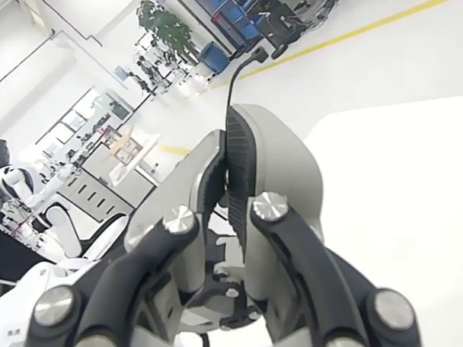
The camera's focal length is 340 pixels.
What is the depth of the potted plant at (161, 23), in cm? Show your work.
Actual size ≈ 124.3 cm
Edges: (139, 4), (196, 54)
Apparent size = √((196 − 139)² + (54 − 4)²) = 76 px
Distance from the camera = focal length × actual size / apparent size = 340 × 124.3 / 76 = 556.1 cm
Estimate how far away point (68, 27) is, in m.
6.654
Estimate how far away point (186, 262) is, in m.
0.084
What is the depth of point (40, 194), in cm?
265.6
